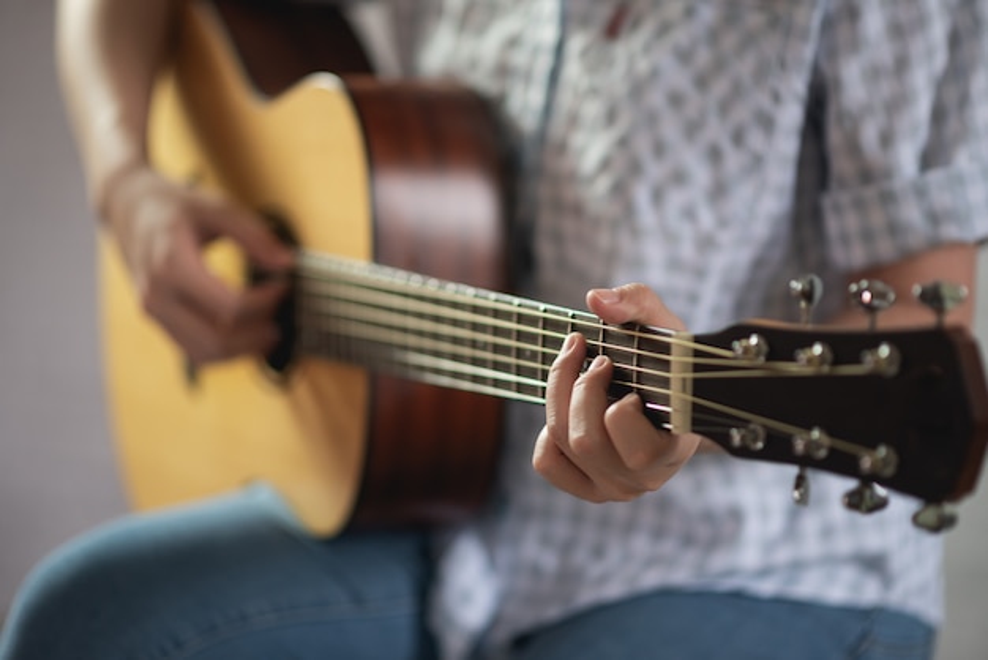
I need to know if the guitar neck at 466,335 is closer than 40 centimetres to the camera. (yes/no) Answer: no
The spot at pixel 344,428 or the spot at pixel 185,455: which one is farther away from the camera? Answer: the spot at pixel 185,455
What's the depth to the spot at pixel 381,316? Measure in cm. Round it. Don't use digits. Answer: one hundred five centimetres
How distant is the guitar neck at 466,335 from the guitar soundhole at 286,307? Measure in cm. Round it. Don't use digits. Answer: twenty-five centimetres
Compute the depth of the guitar soundhole at 286,307 in camera coordinates. Measure in cm. Round it. Don't use digits. Answer: one hundred seventeen centimetres
44 centimetres: is the spot at pixel 744,122 farther than that from the camera? (yes/no) Answer: yes
